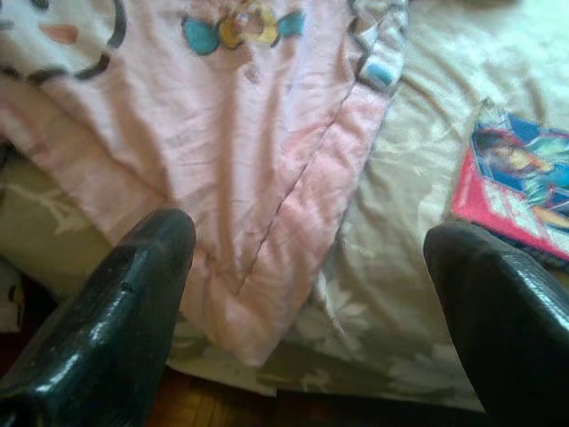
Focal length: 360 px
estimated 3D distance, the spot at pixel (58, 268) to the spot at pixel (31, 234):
3.4 centimeters
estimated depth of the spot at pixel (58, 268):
29.9 centimeters
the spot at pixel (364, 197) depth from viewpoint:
29.7 centimeters
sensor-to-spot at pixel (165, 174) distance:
27.4 centimeters
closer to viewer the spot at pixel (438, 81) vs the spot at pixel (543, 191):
The spot at pixel (543, 191)
